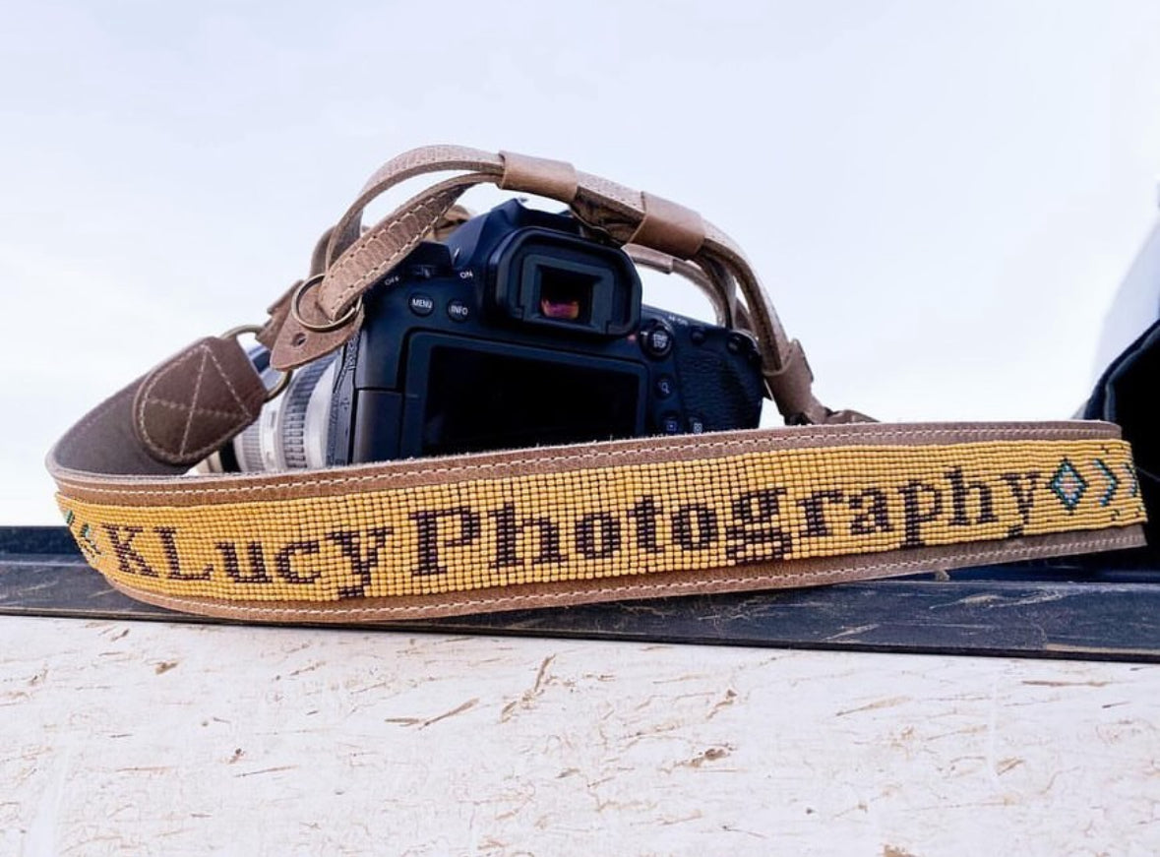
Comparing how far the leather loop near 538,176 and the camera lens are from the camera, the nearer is the leather loop.
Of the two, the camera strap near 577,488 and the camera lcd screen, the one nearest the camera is the camera strap.
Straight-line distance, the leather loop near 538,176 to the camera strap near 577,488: 4in.
